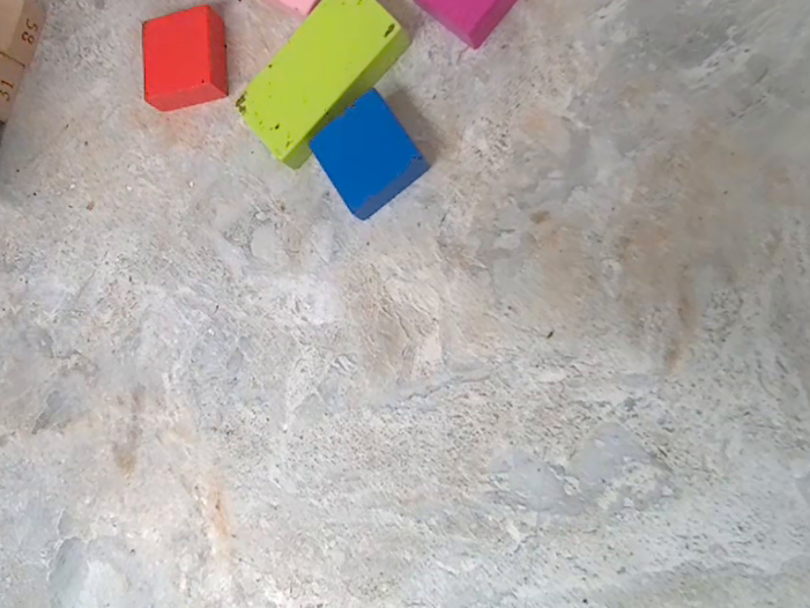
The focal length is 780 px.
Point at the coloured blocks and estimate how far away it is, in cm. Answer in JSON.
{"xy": [325, 65], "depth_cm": 27.5}
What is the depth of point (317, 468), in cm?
27.0
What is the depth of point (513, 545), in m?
0.24
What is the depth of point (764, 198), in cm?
23.2
